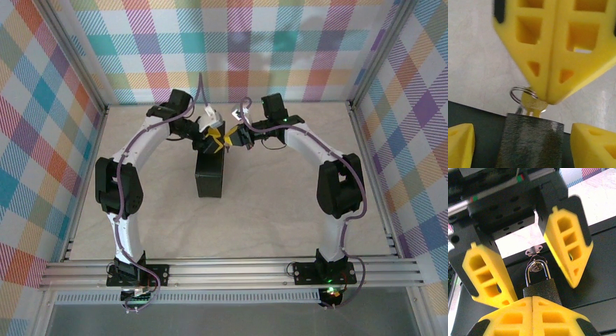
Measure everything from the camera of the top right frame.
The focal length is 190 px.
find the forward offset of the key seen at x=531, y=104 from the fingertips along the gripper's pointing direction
Around 1.0 cm to go.
